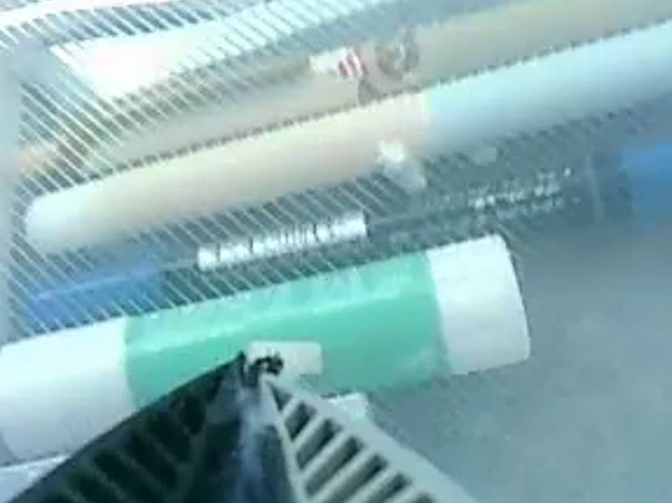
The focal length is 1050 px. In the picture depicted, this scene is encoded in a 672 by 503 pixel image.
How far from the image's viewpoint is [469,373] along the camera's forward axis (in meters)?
0.167

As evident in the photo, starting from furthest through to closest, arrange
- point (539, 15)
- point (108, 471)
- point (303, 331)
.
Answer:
point (539, 15), point (303, 331), point (108, 471)

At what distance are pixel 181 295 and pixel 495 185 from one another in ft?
0.181

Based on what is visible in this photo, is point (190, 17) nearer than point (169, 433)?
No

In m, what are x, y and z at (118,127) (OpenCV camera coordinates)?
(-0.039, -0.022, 0.187)

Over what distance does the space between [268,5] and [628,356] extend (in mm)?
87

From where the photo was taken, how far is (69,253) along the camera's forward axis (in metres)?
0.180

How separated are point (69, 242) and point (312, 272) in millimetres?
43

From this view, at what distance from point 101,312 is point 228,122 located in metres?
0.040

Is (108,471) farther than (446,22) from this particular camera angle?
No

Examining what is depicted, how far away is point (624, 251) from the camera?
0.169 m

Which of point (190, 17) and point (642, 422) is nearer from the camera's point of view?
point (642, 422)

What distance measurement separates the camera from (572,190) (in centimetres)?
17.3

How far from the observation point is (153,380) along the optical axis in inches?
6.39

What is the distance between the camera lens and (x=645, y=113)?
0.174m

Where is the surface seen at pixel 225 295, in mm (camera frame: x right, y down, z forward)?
(-18, 7, 173)

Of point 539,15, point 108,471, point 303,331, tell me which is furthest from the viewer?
point 539,15

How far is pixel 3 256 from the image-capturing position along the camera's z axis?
0.588ft

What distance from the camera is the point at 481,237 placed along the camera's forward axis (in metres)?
0.173

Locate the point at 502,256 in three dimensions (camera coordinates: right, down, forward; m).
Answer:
(0.025, 0.001, 0.160)

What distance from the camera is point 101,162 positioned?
0.185m

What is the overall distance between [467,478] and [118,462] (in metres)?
0.067

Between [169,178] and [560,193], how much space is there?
66 millimetres
